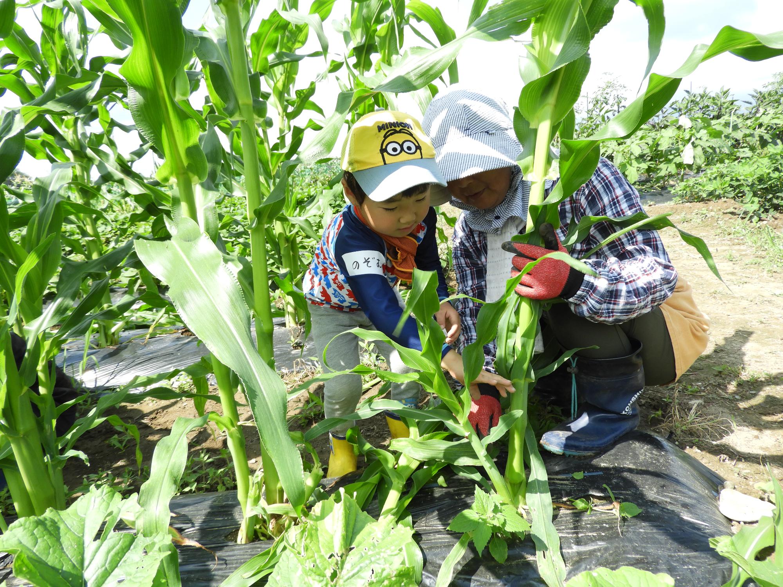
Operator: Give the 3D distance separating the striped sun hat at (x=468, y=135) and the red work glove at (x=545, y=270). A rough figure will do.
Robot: 0.4 m
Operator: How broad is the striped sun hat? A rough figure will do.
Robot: It measures about 0.3 m.
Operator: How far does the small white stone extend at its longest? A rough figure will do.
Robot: It measures roughly 0.1 m.
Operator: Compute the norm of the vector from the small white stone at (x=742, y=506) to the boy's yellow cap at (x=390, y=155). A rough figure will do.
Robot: Roughly 1.1 m in a straight line.
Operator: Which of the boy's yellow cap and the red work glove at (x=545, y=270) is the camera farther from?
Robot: The boy's yellow cap is deeper.
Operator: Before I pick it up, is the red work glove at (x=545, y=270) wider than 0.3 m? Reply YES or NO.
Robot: NO
